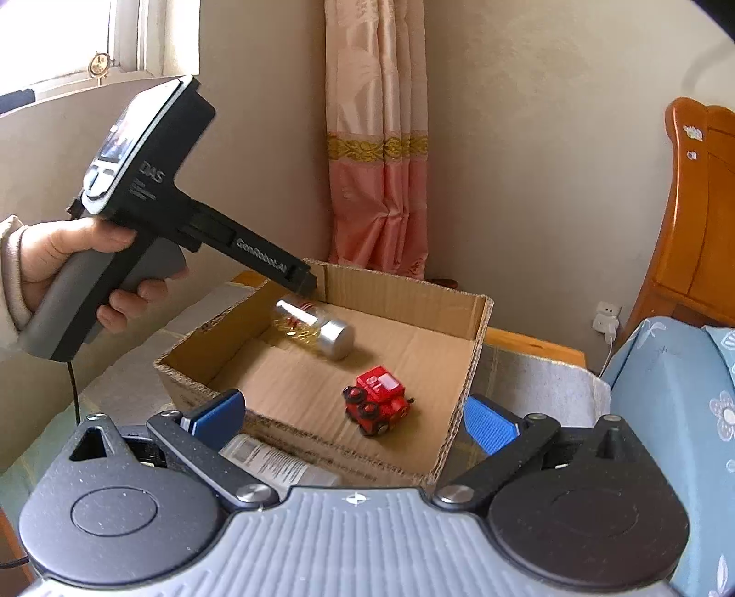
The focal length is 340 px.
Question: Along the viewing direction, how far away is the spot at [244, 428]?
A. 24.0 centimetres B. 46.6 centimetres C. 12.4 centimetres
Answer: A

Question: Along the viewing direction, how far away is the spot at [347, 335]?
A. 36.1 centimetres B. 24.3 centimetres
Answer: A

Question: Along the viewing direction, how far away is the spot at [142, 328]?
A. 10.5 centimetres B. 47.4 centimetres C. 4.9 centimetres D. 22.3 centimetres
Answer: B

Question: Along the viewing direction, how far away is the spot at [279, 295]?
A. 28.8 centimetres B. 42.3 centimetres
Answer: B

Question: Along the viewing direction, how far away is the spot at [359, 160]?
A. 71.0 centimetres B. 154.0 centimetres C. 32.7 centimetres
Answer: A

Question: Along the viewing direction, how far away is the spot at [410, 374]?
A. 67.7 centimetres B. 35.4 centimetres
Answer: B

